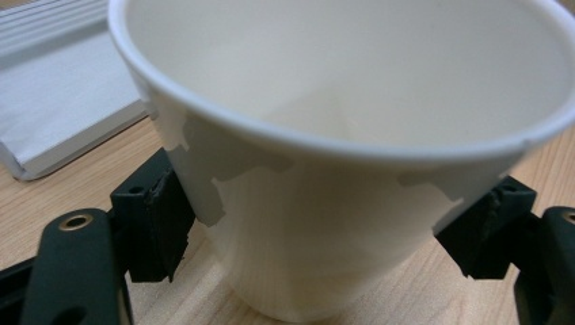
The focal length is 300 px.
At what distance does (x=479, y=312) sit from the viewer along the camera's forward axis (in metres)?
0.114

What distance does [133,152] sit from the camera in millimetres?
154

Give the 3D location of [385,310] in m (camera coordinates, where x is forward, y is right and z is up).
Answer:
(0.114, 0.038, -0.058)

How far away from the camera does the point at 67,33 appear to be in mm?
193

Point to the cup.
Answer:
[339, 136]

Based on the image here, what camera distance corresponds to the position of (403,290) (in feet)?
0.388

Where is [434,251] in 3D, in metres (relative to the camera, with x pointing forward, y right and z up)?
(0.129, 0.065, -0.039)

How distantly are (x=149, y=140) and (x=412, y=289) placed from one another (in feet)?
0.483

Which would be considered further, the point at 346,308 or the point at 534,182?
the point at 534,182

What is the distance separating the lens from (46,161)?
0.453 feet

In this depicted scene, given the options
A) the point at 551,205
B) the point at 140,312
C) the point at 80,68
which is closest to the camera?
the point at 140,312

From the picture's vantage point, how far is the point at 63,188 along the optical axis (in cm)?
13.9

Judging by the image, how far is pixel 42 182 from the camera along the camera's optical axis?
0.462 ft

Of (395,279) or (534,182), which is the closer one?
(395,279)

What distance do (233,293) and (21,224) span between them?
3.90 inches

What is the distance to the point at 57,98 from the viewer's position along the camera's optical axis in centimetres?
15.6

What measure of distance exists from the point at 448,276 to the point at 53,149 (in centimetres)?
18.6
